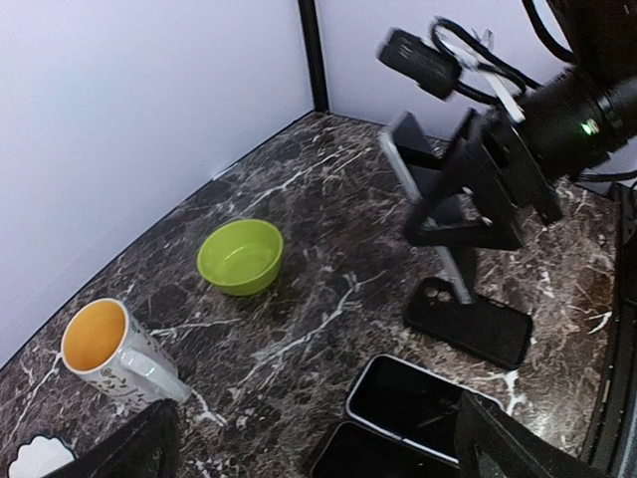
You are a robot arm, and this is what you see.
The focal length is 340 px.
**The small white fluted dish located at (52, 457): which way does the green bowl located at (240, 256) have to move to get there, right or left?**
left

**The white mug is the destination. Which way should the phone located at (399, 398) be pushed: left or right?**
left

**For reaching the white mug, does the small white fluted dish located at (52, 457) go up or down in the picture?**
up

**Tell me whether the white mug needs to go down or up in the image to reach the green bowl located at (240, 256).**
up

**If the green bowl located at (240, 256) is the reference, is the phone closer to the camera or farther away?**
closer

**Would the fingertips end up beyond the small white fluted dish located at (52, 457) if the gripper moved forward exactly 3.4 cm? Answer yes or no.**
no

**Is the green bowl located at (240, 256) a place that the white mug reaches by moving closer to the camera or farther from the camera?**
farther

